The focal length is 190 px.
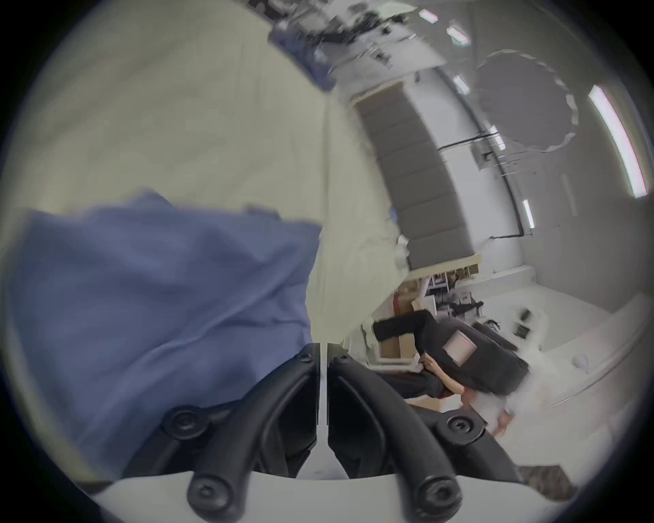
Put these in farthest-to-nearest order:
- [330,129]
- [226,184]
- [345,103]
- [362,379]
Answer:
[345,103] > [330,129] > [226,184] > [362,379]

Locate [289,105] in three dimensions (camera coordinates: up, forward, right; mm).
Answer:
(318, 303, -76)

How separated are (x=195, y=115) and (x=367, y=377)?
0.851 feet

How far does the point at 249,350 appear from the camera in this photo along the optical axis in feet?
0.48

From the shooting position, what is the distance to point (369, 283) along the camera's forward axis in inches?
17.09

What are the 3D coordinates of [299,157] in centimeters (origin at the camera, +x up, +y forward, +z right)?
(17.8, 29.4, -4.6)

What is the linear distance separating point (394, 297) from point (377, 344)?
1.01m

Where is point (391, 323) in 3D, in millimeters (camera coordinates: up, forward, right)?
(-425, 1250, 445)

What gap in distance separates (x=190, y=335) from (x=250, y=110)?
284mm

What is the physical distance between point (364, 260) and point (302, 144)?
0.909ft

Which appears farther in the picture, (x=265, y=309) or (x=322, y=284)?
(x=322, y=284)

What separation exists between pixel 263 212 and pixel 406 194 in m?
0.89

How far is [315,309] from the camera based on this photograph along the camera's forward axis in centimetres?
24.8

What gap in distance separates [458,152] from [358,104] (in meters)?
6.42

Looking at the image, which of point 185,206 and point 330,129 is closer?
point 185,206

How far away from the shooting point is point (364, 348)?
51.40 inches

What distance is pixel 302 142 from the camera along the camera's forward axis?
1.022 feet

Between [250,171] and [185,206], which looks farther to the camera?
[250,171]

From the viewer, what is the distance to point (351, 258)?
14.89 inches

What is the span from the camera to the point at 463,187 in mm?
4988

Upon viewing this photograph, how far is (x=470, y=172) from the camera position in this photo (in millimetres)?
4790

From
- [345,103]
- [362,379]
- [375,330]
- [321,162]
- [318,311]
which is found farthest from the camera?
[375,330]

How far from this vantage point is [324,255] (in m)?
0.30
